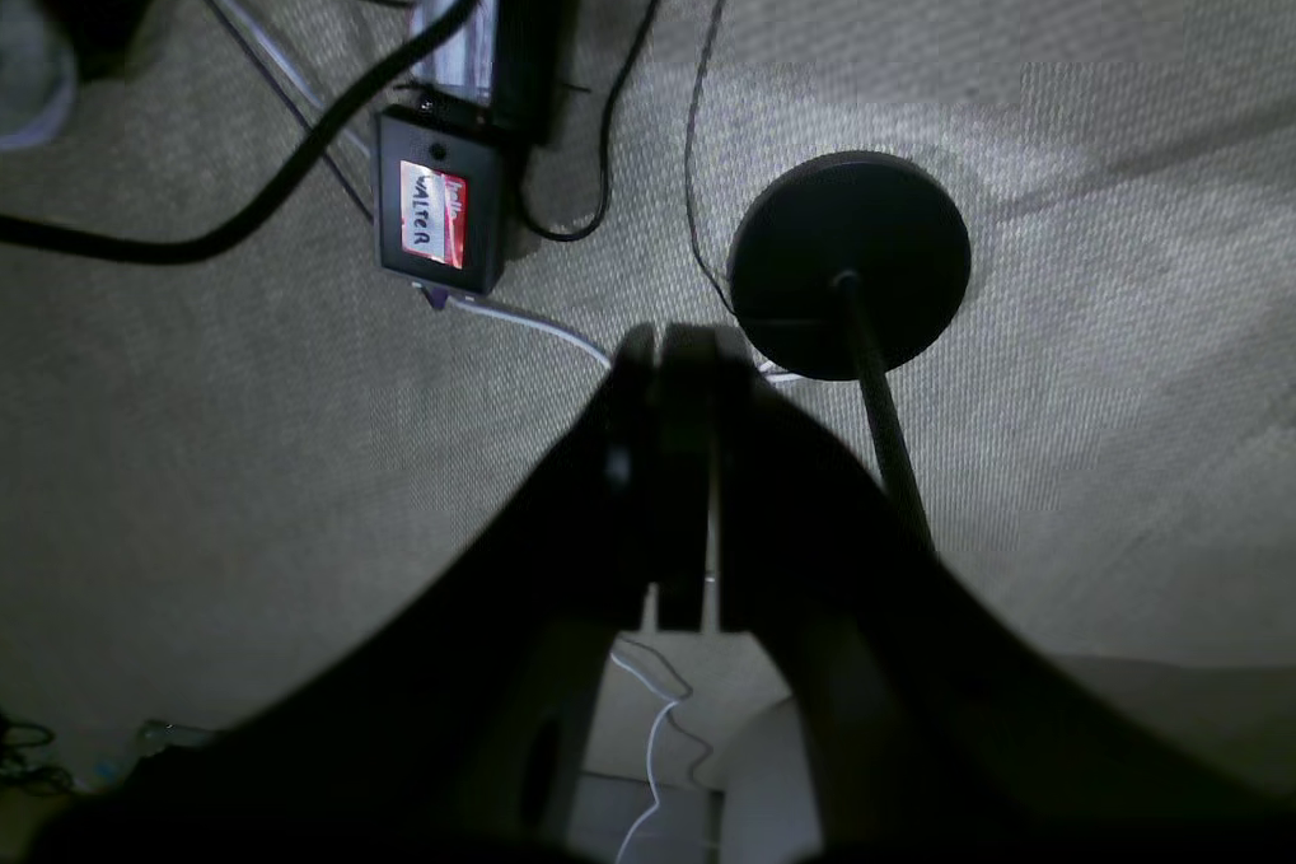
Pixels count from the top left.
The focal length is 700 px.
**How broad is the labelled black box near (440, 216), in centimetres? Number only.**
10.0

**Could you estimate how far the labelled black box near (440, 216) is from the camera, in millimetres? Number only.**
528

